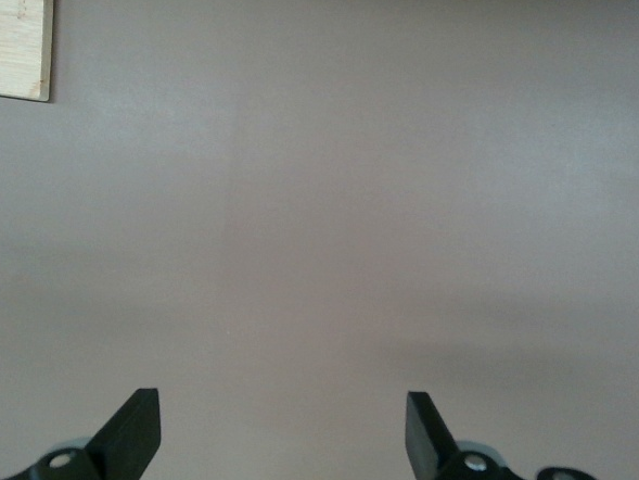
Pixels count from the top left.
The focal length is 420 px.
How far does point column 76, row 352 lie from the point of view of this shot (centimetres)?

About 56.0 cm from the camera.

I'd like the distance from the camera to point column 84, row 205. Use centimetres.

About 53.6 cm from the camera.

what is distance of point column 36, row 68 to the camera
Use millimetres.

Looks like 506 mm.

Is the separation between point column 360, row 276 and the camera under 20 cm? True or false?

false

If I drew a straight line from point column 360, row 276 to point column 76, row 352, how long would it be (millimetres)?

Best guess: 398 mm.

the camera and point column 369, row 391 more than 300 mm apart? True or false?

true

